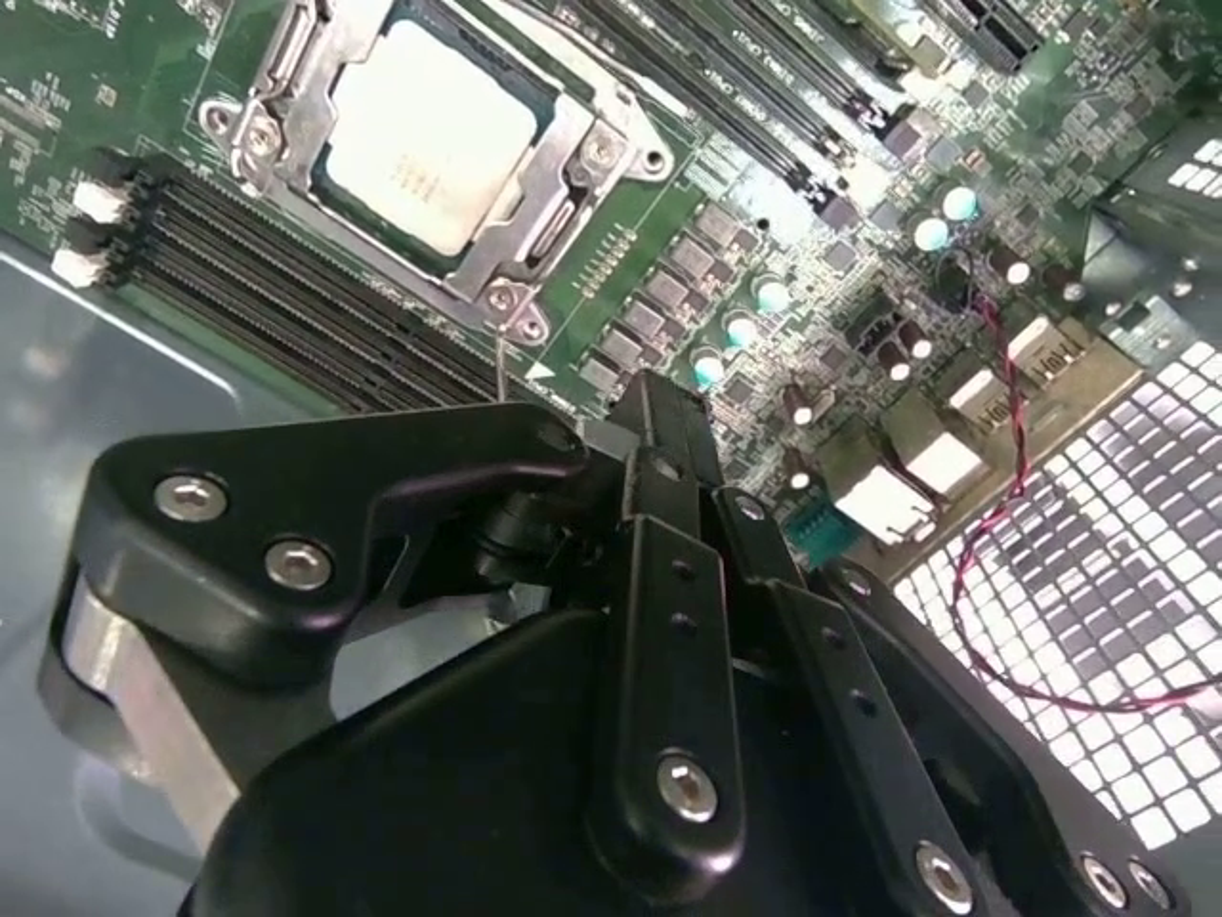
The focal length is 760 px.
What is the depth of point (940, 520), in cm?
20.6
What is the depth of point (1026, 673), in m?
0.16
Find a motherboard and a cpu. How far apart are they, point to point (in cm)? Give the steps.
Motherboard: at (802, 247), depth ≈ 20.0 cm
Cpu: at (422, 146), depth ≈ 18.4 cm
Offset in the image plane ≈ 9.9 cm
Depth offset = 20.0 − 18.4 = 1.6 cm
Straight-line distance = √(offset in the image plane² + depth offset²) = √(9.9² + 1.6²) = 10.0 cm
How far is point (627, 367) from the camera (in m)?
0.22
